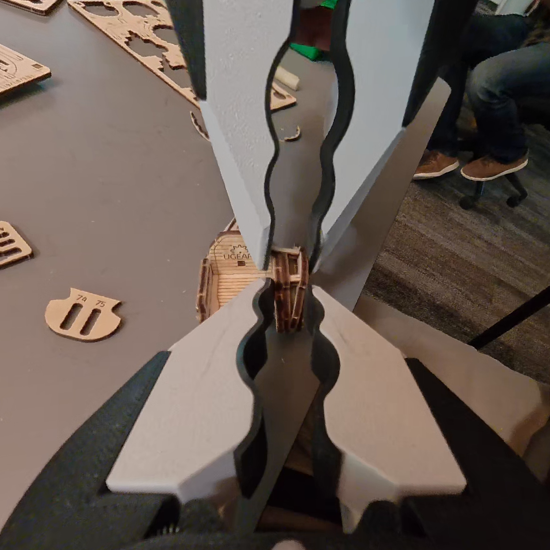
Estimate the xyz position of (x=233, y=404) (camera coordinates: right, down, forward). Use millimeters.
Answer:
(-9, 30, 78)

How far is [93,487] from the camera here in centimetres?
6.1

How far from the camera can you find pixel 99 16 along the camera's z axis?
310 mm

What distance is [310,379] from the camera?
15.9 cm

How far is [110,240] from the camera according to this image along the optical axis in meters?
0.181

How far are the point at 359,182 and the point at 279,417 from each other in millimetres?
98

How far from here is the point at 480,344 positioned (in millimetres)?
814

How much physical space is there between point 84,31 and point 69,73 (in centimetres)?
6.2

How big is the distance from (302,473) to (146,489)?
0.296ft

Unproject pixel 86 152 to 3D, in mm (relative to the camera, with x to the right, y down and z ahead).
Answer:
(-103, -65, 215)

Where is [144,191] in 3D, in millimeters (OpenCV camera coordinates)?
(-70, -43, 208)

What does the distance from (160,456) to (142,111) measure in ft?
0.792

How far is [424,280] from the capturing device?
4.562ft

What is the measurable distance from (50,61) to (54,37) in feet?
0.106

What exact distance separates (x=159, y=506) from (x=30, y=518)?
0.068ft

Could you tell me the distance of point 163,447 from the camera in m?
0.068

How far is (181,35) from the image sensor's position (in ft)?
0.364

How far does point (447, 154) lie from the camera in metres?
1.872
